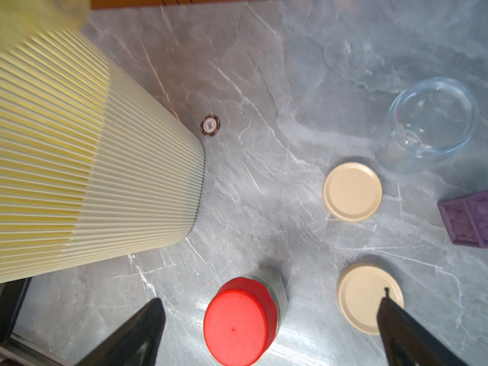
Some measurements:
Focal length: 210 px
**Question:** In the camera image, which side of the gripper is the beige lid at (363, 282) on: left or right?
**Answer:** Right

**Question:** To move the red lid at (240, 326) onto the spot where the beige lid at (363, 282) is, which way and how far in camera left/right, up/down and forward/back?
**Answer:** 15.4 cm to the right, then 0.2 cm up, then 8.6 cm forward

